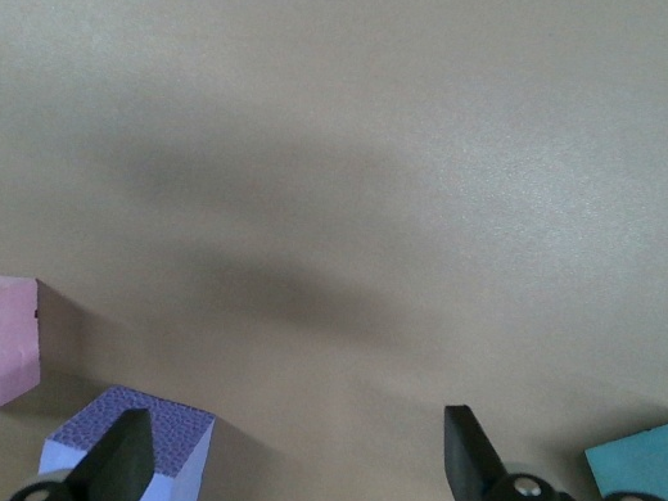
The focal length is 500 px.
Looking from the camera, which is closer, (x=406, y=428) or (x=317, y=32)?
(x=317, y=32)

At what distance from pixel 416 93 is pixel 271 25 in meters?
0.08

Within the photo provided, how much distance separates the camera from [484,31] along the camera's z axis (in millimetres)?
227

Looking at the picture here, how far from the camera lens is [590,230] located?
23.7cm

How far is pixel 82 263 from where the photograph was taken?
0.26 metres

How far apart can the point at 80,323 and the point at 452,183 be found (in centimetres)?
20.8

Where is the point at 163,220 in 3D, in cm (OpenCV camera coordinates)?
(-8.7, -1.6, 25.4)

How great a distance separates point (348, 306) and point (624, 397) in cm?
14.4

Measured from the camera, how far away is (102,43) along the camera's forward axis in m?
0.24

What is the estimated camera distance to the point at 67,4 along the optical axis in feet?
0.79

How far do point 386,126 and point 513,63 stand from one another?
0.214 ft

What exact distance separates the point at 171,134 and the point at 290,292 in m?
0.10

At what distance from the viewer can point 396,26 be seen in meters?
0.23

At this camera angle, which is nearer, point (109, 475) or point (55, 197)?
point (109, 475)

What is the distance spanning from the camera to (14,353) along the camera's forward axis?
0.25m

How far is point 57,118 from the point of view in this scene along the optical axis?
250 millimetres

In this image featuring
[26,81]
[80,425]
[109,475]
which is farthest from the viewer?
[26,81]

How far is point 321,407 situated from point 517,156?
0.525 feet

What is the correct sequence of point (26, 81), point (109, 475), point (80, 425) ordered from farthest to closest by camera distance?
1. point (26, 81)
2. point (80, 425)
3. point (109, 475)

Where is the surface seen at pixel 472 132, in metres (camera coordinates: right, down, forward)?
(0.066, -0.056, 0.235)

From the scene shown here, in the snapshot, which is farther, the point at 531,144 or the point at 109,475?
the point at 531,144

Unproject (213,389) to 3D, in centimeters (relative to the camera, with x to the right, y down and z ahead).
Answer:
(-6.4, 7.4, 26.6)

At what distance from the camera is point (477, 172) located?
237mm
